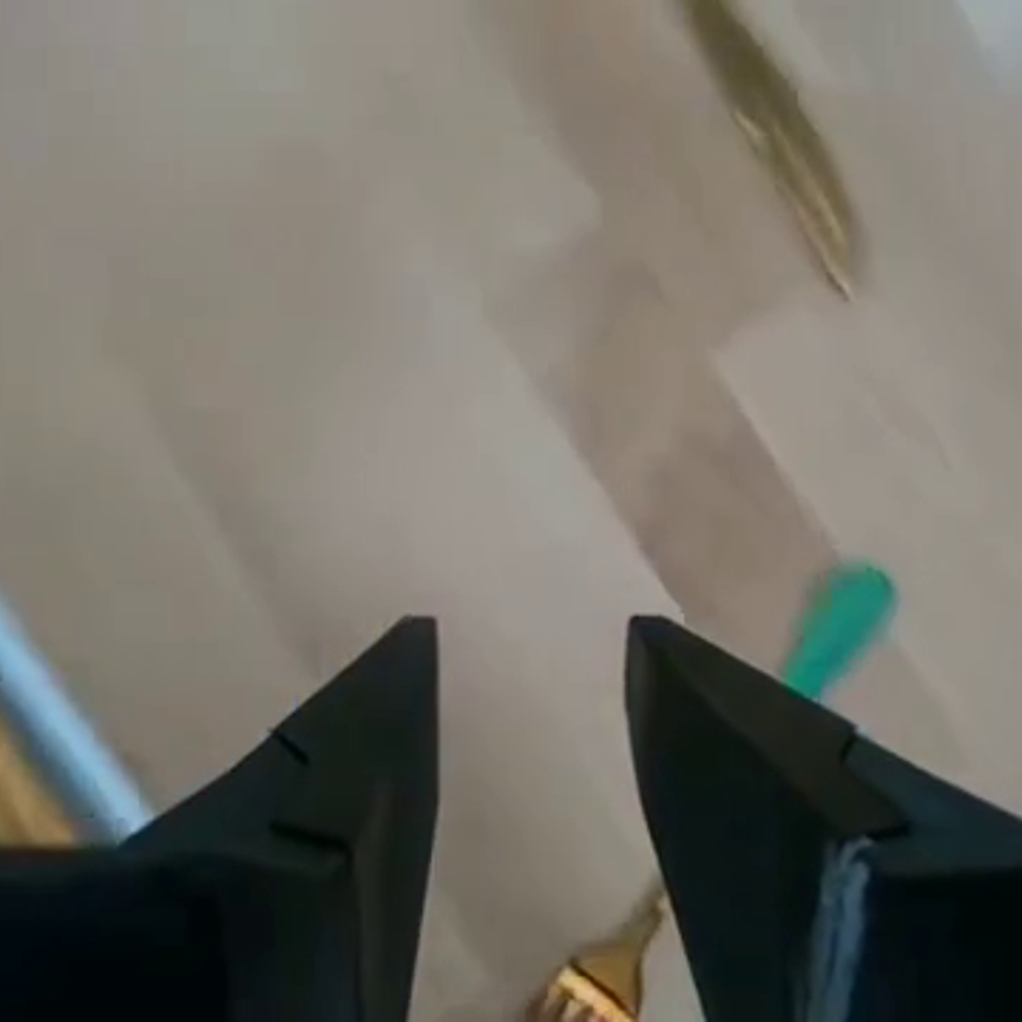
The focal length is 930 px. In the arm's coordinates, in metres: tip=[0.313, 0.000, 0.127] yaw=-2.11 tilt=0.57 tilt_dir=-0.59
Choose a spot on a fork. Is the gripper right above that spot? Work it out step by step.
Fork: at (841, 614)
Spot straight below the gripper: (478, 692)
Offset right in the picture: about 0.102 m
Offset up in the picture: about 0.021 m
Picture right, in the arm's axes = (cos(yaw), sin(yaw)) = (cos(-2.11), sin(-2.11)) = (-0.513, -0.858)
Picture up, in the arm's axes = (-sin(yaw), cos(yaw)) = (0.858, -0.513)
Move = offset right * picture right + offset up * picture up = 0.102 * (-0.513, -0.858) + 0.021 * (0.858, -0.513) = (-0.034, -0.098) m
Goal = tip + move = (0.313, 0.000) + (-0.034, -0.098) = (0.279, -0.098) m
Length of the move = sqrt((-0.034)^2 + (-0.098)^2) = 0.104 m
Lined up (within 0.02 m)? 0.104 >= 0.02, so no
